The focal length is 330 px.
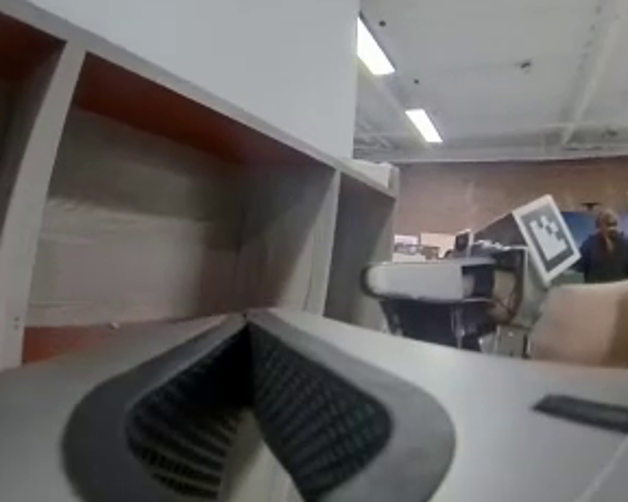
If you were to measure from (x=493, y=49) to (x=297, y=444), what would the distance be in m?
3.451

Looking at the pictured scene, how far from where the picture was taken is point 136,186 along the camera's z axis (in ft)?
0.949

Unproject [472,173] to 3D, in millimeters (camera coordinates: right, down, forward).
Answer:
(2437, -1057, 4917)

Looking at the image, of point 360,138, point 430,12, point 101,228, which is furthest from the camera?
point 360,138

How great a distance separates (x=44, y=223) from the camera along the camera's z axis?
8.52 inches

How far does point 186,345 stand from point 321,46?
26.13 inches

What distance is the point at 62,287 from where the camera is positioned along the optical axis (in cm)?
24.1

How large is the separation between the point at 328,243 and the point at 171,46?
29.4 cm

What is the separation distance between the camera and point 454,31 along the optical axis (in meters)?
2.349

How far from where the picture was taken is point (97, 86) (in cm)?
16.5

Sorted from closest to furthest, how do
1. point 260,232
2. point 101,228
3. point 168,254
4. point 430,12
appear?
1. point 101,228
2. point 168,254
3. point 260,232
4. point 430,12

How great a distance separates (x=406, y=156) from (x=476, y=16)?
2.851 m

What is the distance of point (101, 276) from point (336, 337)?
270mm

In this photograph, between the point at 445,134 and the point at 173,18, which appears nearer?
the point at 173,18

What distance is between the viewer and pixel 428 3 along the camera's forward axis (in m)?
2.017

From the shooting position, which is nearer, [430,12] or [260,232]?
[260,232]

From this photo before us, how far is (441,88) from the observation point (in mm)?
3443

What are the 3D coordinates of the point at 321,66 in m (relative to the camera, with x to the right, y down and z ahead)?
(0.030, -0.361, 0.593)

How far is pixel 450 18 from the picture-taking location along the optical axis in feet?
7.168

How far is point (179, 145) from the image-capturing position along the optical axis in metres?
0.325

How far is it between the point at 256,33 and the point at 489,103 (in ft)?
13.865

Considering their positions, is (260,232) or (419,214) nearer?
(260,232)

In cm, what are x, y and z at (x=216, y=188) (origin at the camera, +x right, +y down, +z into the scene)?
(-11.8, -7.4, 38.8)
